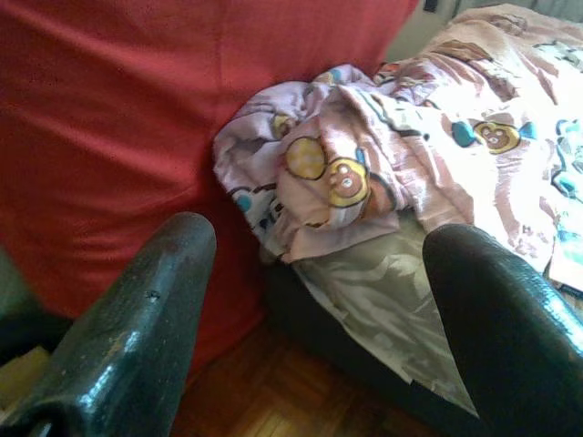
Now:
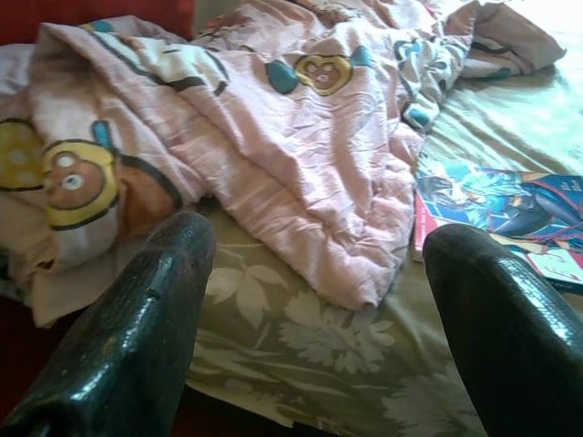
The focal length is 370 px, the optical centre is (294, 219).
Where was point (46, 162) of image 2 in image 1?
[333, 168]
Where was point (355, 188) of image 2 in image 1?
[510, 226]
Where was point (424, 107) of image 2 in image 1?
[573, 177]
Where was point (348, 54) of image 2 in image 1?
[518, 126]
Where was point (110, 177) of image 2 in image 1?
[364, 183]
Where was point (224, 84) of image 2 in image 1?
[428, 135]
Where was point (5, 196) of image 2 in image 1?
[297, 180]
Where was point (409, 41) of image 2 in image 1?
[570, 121]
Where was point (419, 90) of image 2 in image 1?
[571, 163]
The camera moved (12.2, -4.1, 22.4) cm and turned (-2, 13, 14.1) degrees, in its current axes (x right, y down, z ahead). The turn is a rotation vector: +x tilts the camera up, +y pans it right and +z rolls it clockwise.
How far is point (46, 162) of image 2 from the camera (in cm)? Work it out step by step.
Same point in image 1: (333, 168)
Lens distortion: small
Without the rotation = (333, 168) rotated by (2, -13, -14.1) degrees = (234, 157)
Shift in x = 234 − 46 = 188 px
Pixels from centre = 234 − 294 = -60 px
Depth = (focal length × move right − pixels from centre × move ahead) / shift = (370 × 12.2 − (-60) × 22.4) / 188 = (4514 − (-1344)) / 188 = 5858 / 188 = 31.2 cm
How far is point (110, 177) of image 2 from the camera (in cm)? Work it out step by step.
Same point in image 1: (364, 183)
Lens distortion: small
Without the rotation = (364, 183) rotated by (2, -13, -14.1) degrees = (268, 165)
Shift in x = 268 − 110 = 158 px
Pixels from centre = 268 − 294 = -26 px
Depth = (focal length × move right − pixels from centre × move ahead) / shift = (370 × 12.2 − (-26) × 22.4) / 158 = (4514 − (-582.4)) / 158 = 5096.4 / 158 = 32.3 cm
